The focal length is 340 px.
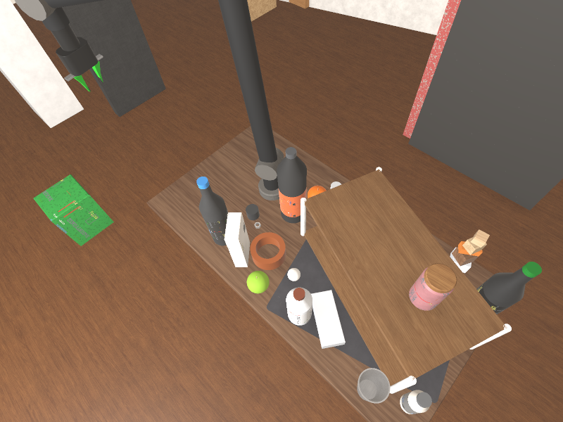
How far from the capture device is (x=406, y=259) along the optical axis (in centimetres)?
86.1

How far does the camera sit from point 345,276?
104.0 centimetres

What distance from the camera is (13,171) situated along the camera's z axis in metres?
2.236

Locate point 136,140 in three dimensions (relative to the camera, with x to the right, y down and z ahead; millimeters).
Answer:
(-991, -485, 2334)

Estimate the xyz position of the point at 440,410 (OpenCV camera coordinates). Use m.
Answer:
(0.652, 0.816, 1.392)

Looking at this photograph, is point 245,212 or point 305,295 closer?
point 305,295

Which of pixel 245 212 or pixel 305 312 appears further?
pixel 245 212

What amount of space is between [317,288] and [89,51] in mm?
943

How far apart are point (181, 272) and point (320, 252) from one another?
0.971 metres

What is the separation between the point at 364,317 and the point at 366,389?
0.184 meters

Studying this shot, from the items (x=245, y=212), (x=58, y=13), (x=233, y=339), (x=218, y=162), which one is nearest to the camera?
(x=58, y=13)

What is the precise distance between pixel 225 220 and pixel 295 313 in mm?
346

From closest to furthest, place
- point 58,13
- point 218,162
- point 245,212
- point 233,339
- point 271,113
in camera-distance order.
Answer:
point 58,13 → point 245,212 → point 218,162 → point 233,339 → point 271,113

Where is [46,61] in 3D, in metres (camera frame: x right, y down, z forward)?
(-1.511, -0.960, 2.187)

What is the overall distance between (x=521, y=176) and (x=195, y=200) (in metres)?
1.662

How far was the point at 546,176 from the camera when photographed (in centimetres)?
168.8

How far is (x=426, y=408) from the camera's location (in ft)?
2.508

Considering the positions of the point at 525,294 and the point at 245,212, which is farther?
the point at 525,294

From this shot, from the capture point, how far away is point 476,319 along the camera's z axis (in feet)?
2.538

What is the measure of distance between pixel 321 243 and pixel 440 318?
1.392ft

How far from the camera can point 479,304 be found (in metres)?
0.791

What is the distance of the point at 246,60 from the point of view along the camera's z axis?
31.10 inches

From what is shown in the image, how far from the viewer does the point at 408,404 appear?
31.32 inches
